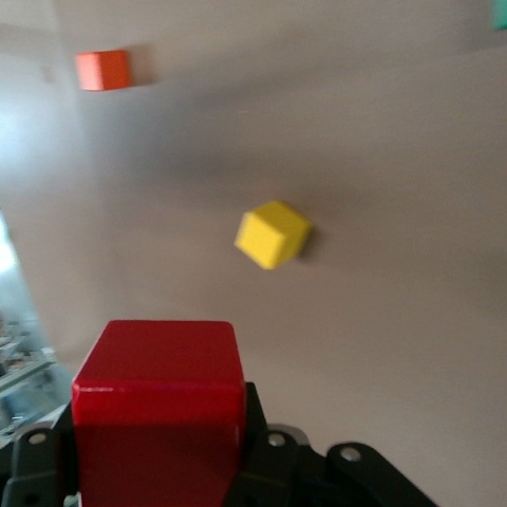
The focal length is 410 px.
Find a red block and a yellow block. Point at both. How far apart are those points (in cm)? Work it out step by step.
Red block: pixel (158, 386), depth: about 11.5 cm
Yellow block: pixel (274, 231), depth: about 40.1 cm
Gap across the image: about 10.4 cm
Depth gap = 40.1 - 11.5 = 28.6 cm
Distance = sqrt(gap across the image^2 + depth gap^2) = sqrt(10.4^2 + 28.6^2) = 30.4 cm
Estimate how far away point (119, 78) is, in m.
0.560
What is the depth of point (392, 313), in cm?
39.4
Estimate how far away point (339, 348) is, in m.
0.459
